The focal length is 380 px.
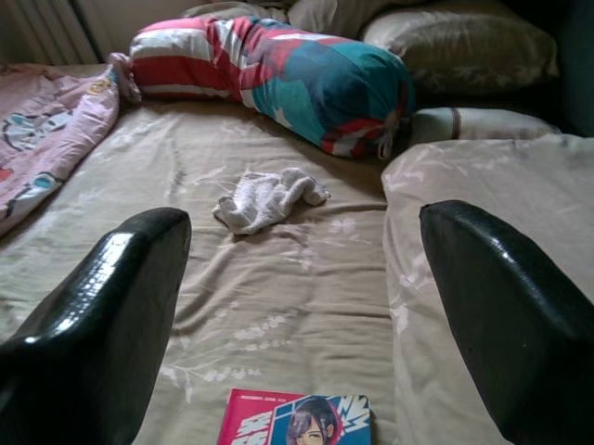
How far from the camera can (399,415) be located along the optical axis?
0.332 m

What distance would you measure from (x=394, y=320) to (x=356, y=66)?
16.90 inches

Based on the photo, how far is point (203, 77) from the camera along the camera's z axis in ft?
3.080

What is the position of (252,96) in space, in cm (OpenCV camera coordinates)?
(-9.3, -28.0, 84.0)

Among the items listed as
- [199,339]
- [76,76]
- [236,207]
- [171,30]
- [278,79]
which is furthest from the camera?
[76,76]

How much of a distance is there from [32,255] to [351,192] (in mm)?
539

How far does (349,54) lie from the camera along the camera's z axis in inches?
25.12

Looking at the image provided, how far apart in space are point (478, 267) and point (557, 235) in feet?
1.232

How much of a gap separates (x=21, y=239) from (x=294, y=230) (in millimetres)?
469

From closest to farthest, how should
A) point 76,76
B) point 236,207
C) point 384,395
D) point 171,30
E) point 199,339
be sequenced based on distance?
point 384,395
point 199,339
point 236,207
point 171,30
point 76,76

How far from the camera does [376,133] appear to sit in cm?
65.9

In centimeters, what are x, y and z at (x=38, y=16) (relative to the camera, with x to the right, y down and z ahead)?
(-91.9, -73.8, 133.7)

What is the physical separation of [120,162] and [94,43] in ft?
2.950

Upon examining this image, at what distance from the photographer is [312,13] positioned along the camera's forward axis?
983mm

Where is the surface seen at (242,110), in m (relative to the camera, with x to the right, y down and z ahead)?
(-0.128, -0.275, 0.929)

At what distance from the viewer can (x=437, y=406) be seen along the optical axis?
0.933 feet

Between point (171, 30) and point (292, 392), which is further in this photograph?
point (171, 30)

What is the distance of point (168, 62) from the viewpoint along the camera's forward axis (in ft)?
3.140

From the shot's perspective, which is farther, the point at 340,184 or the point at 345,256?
the point at 340,184

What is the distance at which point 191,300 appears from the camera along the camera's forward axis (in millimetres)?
507

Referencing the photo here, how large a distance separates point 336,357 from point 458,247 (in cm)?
37.2

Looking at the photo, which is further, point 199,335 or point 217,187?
point 217,187

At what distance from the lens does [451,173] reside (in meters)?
0.494
